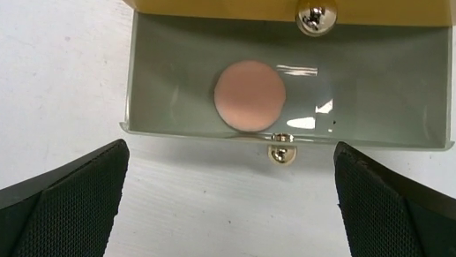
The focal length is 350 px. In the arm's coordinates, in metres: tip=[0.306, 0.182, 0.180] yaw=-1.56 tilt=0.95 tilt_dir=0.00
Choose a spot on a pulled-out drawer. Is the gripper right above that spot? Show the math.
Pulled-out drawer: at (376, 102)
Where the gripper would land: (233, 140)
Gap right in the picture: about 0.116 m
Gap up in the picture: about 0.033 m
Picture right, in the arm's axes = (cos(yaw), sin(yaw)) = (cos(-1.56), sin(-1.56)) = (0.011, -1.000)
Picture up, in the arm's axes = (-sin(yaw), cos(yaw)) = (1.000, 0.011)
Move = gap right * picture right + gap up * picture up = 0.116 * (0.011, -1.000) + 0.033 * (1.000, 0.011) = (0.034, -0.116) m
New position = tip + move = (0.306, 0.182) + (0.034, -0.116) = (0.340, 0.066) m
Distance to move = sqrt(0.034^2 + (-0.116)^2) = 0.121 m
Lined up (within 0.02 m)? 0.121 >= 0.02, so no
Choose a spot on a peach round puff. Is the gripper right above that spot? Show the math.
Peach round puff: at (250, 96)
Where the gripper would land: (233, 140)
Gap right in the picture: about 0.013 m
Gap up in the picture: about 0.037 m
Picture right, in the arm's axes = (cos(yaw), sin(yaw)) = (cos(-1.56), sin(-1.56)) = (0.011, -1.000)
Picture up, in the arm's axes = (-sin(yaw), cos(yaw)) = (1.000, 0.011)
Move = gap right * picture right + gap up * picture up = 0.013 * (0.011, -1.000) + 0.037 * (1.000, 0.011) = (0.037, -0.013) m
New position = tip + move = (0.306, 0.182) + (0.037, -0.013) = (0.343, 0.169) m
Distance to move = sqrt(0.037^2 + (-0.013)^2) = 0.039 m
Lined up (within 0.02 m)? 0.039 >= 0.02, so no
